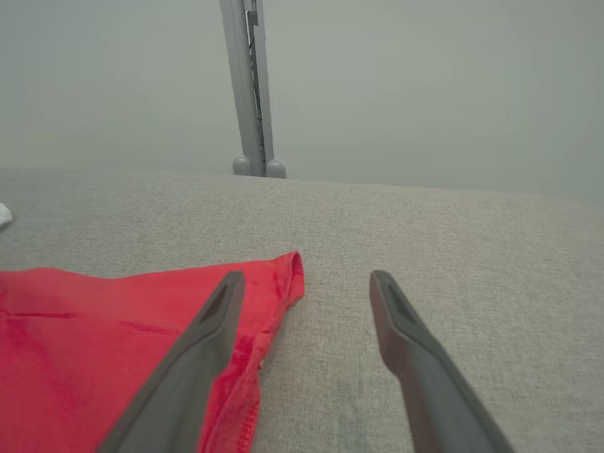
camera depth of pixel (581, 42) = 45.4 centimeters
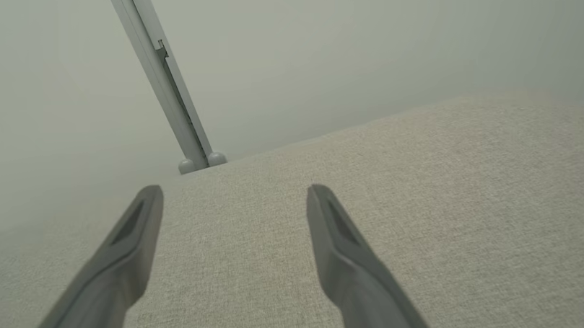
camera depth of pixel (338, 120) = 77.8 centimeters
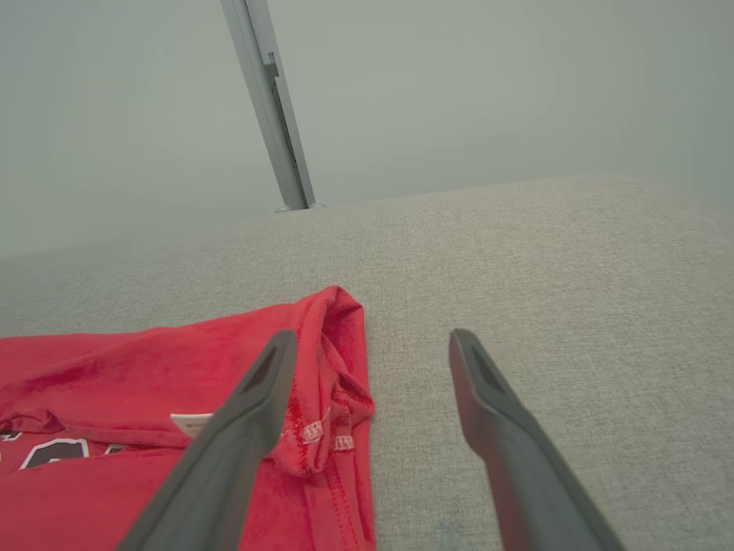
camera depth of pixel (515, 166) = 72.3 centimeters
